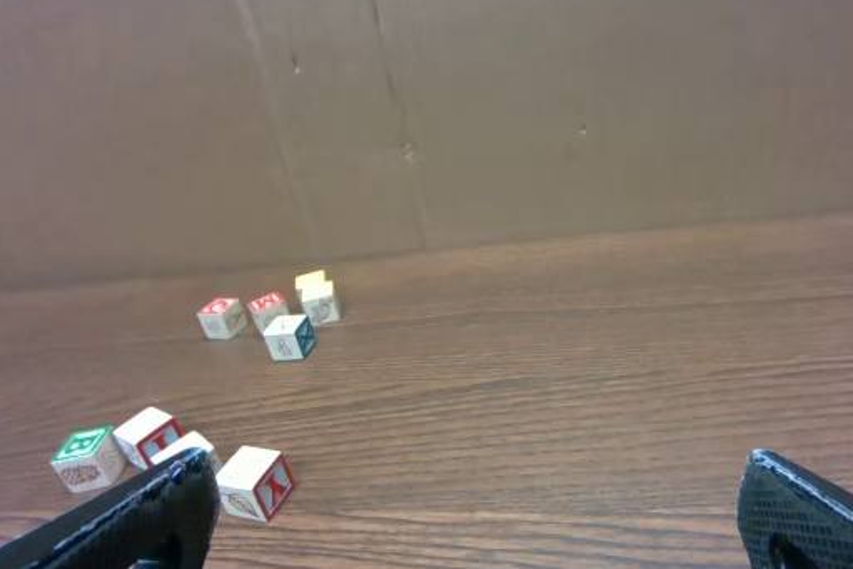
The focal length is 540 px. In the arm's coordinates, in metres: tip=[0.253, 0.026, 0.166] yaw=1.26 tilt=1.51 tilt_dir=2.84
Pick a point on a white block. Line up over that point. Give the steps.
White block: at (151, 431)
Where the gripper would land: below the image
Error right in the image ≈ -0.254 m
Error up in the image ≈ 0.209 m
Image right, in the arm's axes = (cos(yaw), sin(yaw)) = (cos(1.26), sin(1.26)) = (0.306, 0.952)
Image up, in the arm's axes = (-sin(yaw), cos(yaw)) = (-0.952, 0.306)
Move = error right × image right + error up × image up = -0.254 × (0.306, 0.952) + 0.209 × (-0.952, 0.306) = (-0.277, -0.178) m
New position = tip + move = (0.253, 0.026) + (-0.277, -0.178) = (-0.024, -0.152) m
Length of the move = √((-0.277)² + (-0.178)²) = 0.329 m
Lined up already (within 0.02 m)? 0.329 ≥ 0.02, so no
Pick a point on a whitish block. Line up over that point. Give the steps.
Whitish block: at (254, 479)
Where the gripper would land: below the image
Error right in the image ≈ -0.157 m
Error up in the image ≈ 0.155 m
Image right, in the arm's axes = (cos(yaw), sin(yaw)) = (cos(1.26), sin(1.26)) = (0.306, 0.952)
Image up, in the arm's axes = (-sin(yaw), cos(yaw)) = (-0.952, 0.306)
Move = error right × image right + error up × image up = -0.157 × (0.306, 0.952) + 0.155 × (-0.952, 0.306) = (-0.196, -0.102) m
New position = tip + move = (0.253, 0.026) + (-0.196, -0.102) = (0.057, -0.076) m
Length of the move = √((-0.196)² + (-0.102)²) = 0.221 m
Lined up already (within 0.02 m)? 0.221 ≥ 0.02, so no
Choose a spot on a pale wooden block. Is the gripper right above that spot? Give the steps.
Pale wooden block: at (287, 334)
Where the gripper would land: below the image
Error right in the image ≈ -0.192 m
Error up in the image ≈ 0.322 m
Image right, in the arm's axes = (cos(yaw), sin(yaw)) = (cos(1.26), sin(1.26)) = (0.306, 0.952)
Image up, in the arm's axes = (-sin(yaw), cos(yaw)) = (-0.952, 0.306)
Move = error right × image right + error up × image up = -0.192 × (0.306, 0.952) + 0.322 × (-0.952, 0.306) = (-0.365, -0.084) m
New position = tip + move = (0.253, 0.026) + (-0.365, -0.084) = (-0.112, -0.058) m
Length of the move = √((-0.365)² + (-0.084)²) = 0.375 m
Lined up (within 0.02 m)? 0.375 ≥ 0.02, so no
